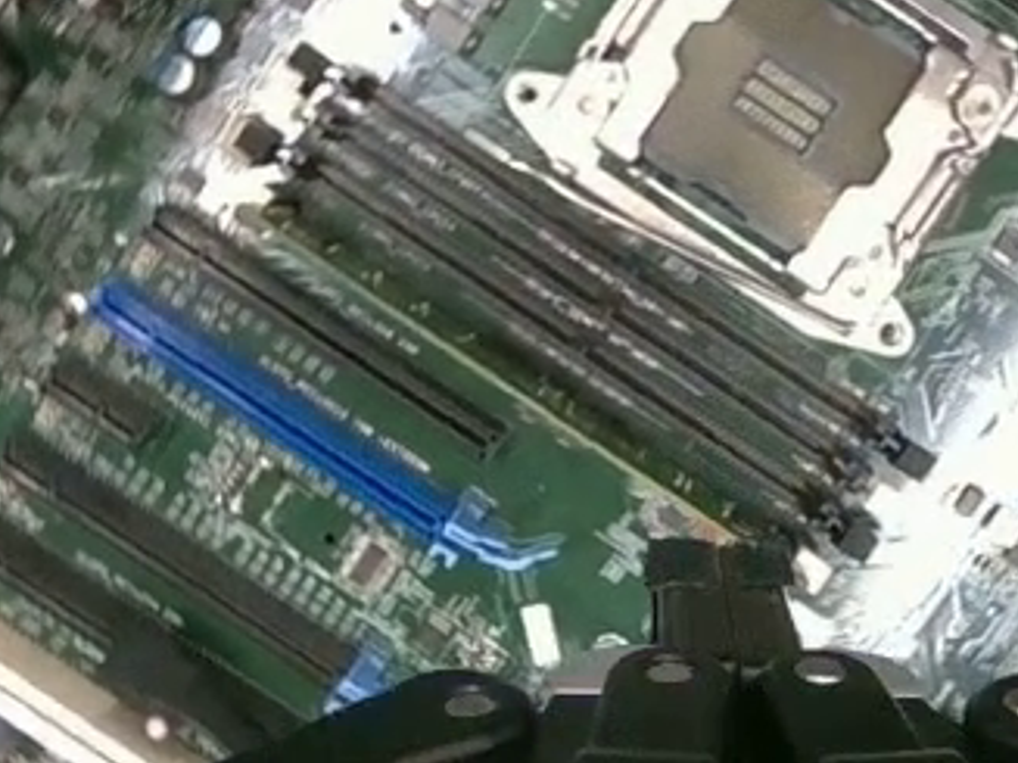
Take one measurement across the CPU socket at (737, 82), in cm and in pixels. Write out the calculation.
Real span ≈ 8.2 cm
Edges: (616, 2), (937, 216)
Apparent span = √((937 − 616)² + (216 − 2)²) = 386 px
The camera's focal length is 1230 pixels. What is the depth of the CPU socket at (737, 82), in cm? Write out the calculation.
Distance from the camera = focal length × real span / apparent span = 1230 × 8.2 / 386 = 26.1 cm
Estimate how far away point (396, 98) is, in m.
0.264
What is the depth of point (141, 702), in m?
0.262
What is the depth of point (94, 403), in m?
0.264
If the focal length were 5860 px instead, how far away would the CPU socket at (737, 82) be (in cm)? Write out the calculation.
Distance from the camera = focal length × real span / apparent span = 5860 × 8.2 / 386 = 124.5 cm
